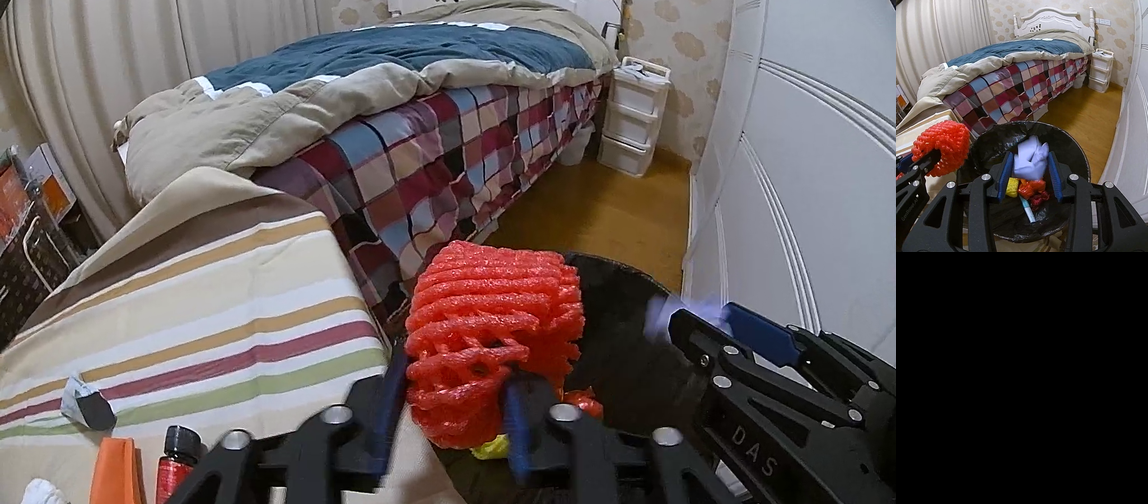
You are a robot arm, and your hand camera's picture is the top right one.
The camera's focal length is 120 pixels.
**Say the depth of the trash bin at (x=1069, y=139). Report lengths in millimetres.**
245 mm.

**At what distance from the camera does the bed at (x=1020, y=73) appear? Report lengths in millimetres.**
590 mm.

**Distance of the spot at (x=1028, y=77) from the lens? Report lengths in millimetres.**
639 mm.

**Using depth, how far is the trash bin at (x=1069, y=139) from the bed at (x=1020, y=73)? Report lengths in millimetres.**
474 mm.

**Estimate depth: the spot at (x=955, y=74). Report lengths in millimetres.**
389 mm.

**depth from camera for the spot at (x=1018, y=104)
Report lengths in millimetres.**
658 mm.

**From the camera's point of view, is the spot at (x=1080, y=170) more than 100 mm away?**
Yes.

